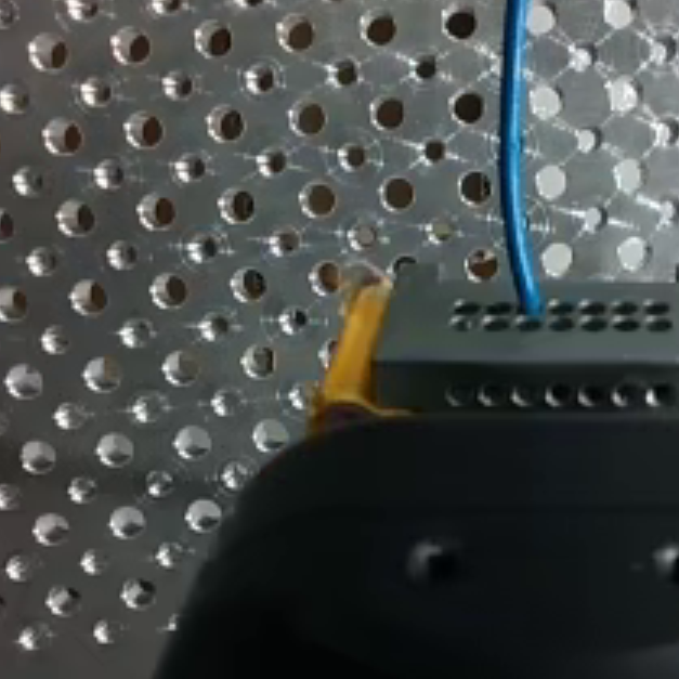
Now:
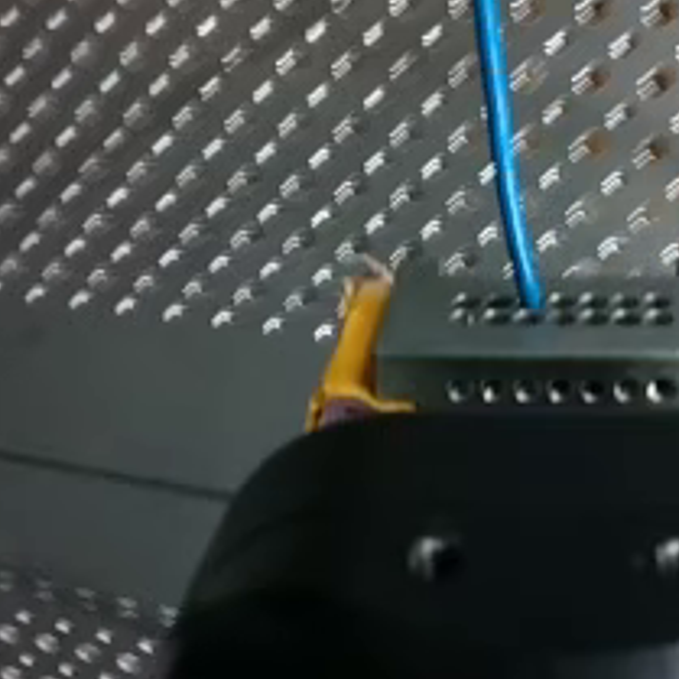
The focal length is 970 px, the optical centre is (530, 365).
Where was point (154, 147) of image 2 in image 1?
out of view
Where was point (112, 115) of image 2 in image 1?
out of view
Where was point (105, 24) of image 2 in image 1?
out of view
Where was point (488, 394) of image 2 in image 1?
moved
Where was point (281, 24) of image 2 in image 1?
out of view
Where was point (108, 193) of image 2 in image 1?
out of view
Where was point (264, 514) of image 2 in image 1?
on the gripper
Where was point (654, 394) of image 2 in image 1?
moved
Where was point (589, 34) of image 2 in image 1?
out of view
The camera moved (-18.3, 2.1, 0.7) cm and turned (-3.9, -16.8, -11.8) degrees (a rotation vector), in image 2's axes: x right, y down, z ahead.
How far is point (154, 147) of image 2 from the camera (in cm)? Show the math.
Match in image 1: out of view, so can't triangulate
Estimated depth ≈ 34.2 cm
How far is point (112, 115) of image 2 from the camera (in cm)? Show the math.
Match in image 1: out of view, so can't triangulate
Estimated depth ≈ 34.3 cm
